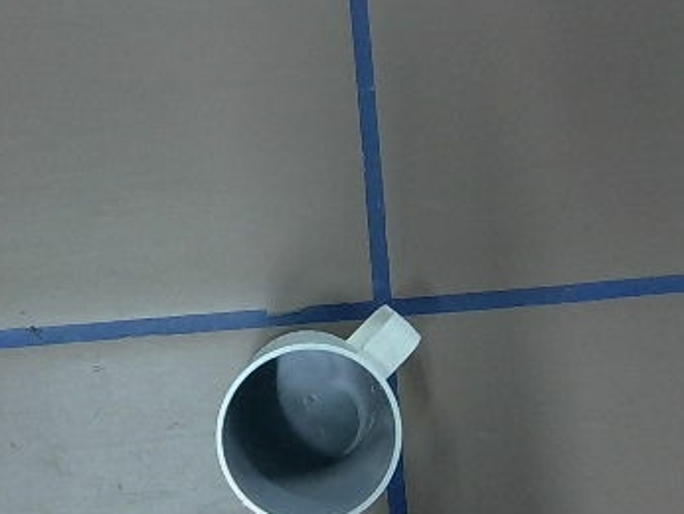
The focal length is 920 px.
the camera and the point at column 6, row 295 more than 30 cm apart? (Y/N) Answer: Y
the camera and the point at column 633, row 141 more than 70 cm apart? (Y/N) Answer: N
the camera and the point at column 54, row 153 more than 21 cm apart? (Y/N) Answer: Y
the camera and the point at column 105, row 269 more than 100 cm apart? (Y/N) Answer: N
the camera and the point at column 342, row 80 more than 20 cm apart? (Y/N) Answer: Y
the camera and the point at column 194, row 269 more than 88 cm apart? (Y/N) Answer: N
